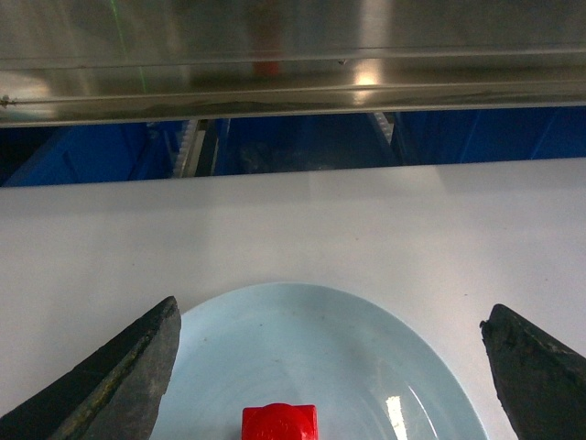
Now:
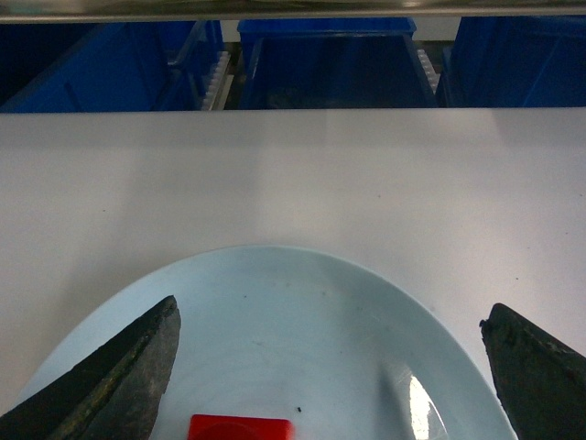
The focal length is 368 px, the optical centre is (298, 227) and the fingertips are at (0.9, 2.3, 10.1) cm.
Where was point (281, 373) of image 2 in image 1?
[296, 382]
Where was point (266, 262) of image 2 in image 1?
[276, 296]
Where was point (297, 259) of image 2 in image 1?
[300, 292]
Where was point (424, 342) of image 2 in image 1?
[404, 348]
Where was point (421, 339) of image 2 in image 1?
[402, 346]
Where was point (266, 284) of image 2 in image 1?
[277, 314]
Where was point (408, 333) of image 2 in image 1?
[392, 342]
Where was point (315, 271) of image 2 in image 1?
[315, 301]
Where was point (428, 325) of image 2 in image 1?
[406, 335]
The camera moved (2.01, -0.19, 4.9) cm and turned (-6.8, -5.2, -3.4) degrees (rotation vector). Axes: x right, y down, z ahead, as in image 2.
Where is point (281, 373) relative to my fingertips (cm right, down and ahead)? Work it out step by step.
Match in image 1: (296, 382)
Lens distortion: small
With the camera's turn undone = (296, 382) rotated by (6.8, 5.2, 3.4) degrees = (321, 334)
Shift in x = 321 - 281 = 40 px
Pixels from centre = 321 - 298 = 23 px
Depth = (focal length · move right - pixels from centre · move ahead) / shift = (368 · 2.01 - 23 · 4.9) / 40 = (739.68 - 112.7) / 40 = 626.98 / 40 = 15.7 cm
Right of the camera = (x - centre x) · depth / focal length = (281 - 298) · 15.7 / 368 = -0.7 cm
Down from the camera = (y - centre y) · depth / focal length = (373 - 227) · 15.7 / 368 = 6.2 cm
From the fingertips = (right, down, depth) - fingertips = (-0.7, 6.2, 15.7) - (0.9, 2.3, 10.1) = (-1.6, 3.9, 5.6) cm
Between the fingers? no
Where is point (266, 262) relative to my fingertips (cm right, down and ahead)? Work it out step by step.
Match in image 1: (276, 296)
Lens distortion: small
With the camera's turn undone = (276, 296) rotated by (6.8, 5.2, 3.4) degrees = (307, 251)
Shift in x = 307 - 266 = 41 px
Pixels from centre = 307 - 298 = 9 px
Depth = (focal length · move right - pixels from centre · move ahead) / shift = (368 · 2.01 - 9 · 4.9) / 41 = (739.68 - 44.1) / 41 = 695.58 / 41 = 17.0 cm
Right of the camera = (x - centre x) · depth / focal length = (266 - 298) · 17.0 / 368 = -1.5 cm
Down from the camera = (y - centre y) · depth / focal length = (262 - 227) · 17.0 / 368 = 1.6 cm
From the fingertips = (right, down, depth) - fingertips = (-1.5, 1.6, 17.0) - (0.9, 2.3, 10.1) = (-2.4, -0.7, 6.9) cm
Between the fingers? no
